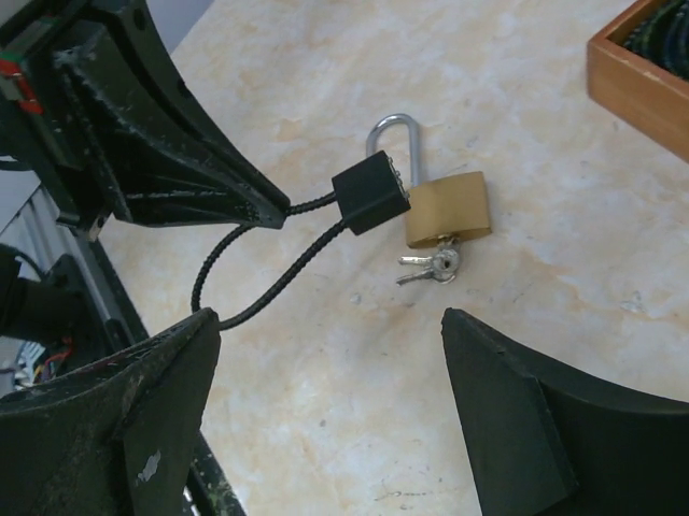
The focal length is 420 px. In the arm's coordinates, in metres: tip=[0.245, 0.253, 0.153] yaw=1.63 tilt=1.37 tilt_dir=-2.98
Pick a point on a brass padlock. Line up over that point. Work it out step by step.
Brass padlock: at (448, 214)
Going straight down, the gripper lands at: (442, 386)
Error right in the picture ≈ 0.022 m
Error up in the picture ≈ 0.106 m
Picture right, in the arm's axes = (cos(yaw), sin(yaw)) = (cos(1.63), sin(1.63)) = (-0.059, 0.998)
Picture up, in the arm's axes = (-sin(yaw), cos(yaw)) = (-0.998, -0.059)
Move = error right · picture right + error up · picture up = 0.022 · (-0.059, 0.998) + 0.106 · (-0.998, -0.059) = (-0.107, 0.016) m
Goal = tip + move = (0.245, 0.253) + (-0.107, 0.016) = (0.138, 0.269) m
Distance to move = √((-0.107)² + 0.016²) = 0.108 m
Lined up to begin with (within 0.02 m)? 0.108 ≥ 0.02, so no
